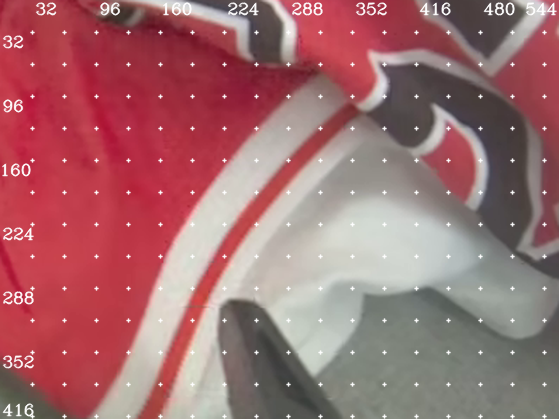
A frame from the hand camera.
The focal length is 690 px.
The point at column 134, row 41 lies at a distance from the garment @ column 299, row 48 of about 1.5 inches.
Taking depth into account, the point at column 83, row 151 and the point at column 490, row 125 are 3.2 inches apart.
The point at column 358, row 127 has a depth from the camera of 6.1 inches.
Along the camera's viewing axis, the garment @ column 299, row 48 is 5.5 inches out.
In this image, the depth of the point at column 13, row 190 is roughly 5.5 inches.
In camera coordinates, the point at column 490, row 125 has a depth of 6.1 inches.
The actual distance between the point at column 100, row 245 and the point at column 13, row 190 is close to 0.9 inches.
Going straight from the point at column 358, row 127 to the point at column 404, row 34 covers 0.8 inches.
